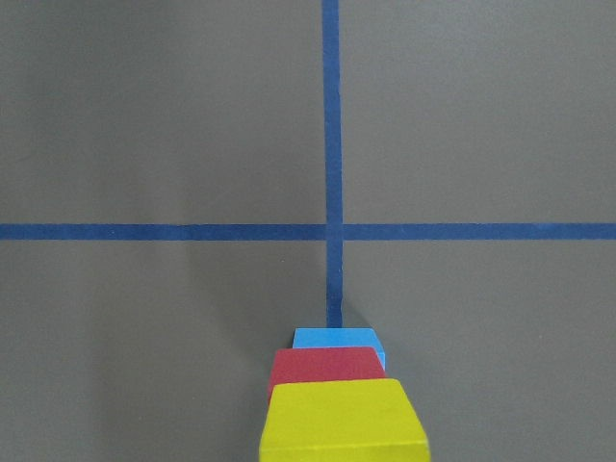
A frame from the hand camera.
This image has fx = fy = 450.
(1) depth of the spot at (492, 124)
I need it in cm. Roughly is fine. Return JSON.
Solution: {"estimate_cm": 27}
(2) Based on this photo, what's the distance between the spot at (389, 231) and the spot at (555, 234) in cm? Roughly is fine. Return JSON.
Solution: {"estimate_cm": 10}
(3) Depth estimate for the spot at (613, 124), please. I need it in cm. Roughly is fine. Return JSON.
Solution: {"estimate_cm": 27}
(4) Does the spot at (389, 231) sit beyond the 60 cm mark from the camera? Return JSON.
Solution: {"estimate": false}
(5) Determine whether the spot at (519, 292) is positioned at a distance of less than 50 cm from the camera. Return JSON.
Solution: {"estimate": true}
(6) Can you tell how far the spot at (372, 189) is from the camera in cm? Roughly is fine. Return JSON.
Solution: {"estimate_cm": 27}
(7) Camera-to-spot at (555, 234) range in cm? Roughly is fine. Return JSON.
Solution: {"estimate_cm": 27}
